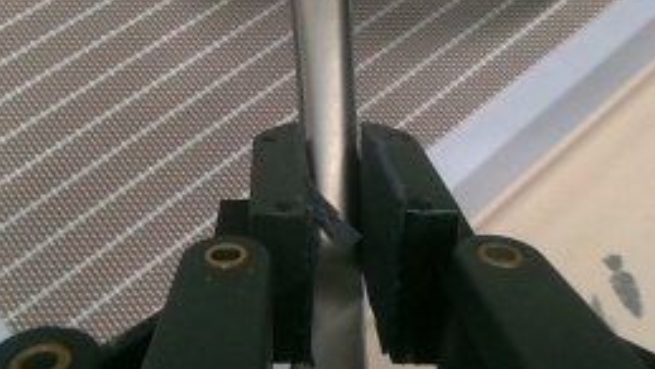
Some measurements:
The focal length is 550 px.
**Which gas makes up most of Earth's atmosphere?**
Nitrogen

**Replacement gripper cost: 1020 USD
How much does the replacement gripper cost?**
The replacement gripper costs 1020 USD.

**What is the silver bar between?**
The silver bar is between the two black jaws of the gripper.

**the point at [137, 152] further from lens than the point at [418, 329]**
yes

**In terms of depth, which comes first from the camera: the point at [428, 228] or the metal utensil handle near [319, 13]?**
the point at [428, 228]

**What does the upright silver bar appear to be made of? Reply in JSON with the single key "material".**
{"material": "metal"}

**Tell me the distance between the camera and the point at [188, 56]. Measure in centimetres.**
about 19.0 centimetres

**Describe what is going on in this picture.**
A black two-fingered gripper is positioned with its jaws on either side of a shiny silver bar. Behind it is a brownish woven-looking surface with pale parallel stripes and a light border. A cream-coloured surface with some dark grey marks shows at the right.

